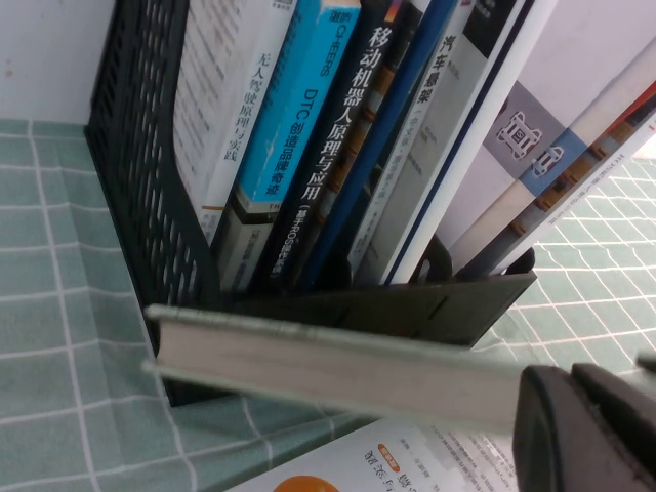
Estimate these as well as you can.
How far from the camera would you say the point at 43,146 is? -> about 46 cm
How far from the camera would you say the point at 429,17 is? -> about 26 cm
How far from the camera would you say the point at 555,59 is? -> about 39 cm
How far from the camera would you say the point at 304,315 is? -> about 34 cm
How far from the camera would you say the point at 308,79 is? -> about 27 cm
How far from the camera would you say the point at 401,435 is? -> about 41 cm
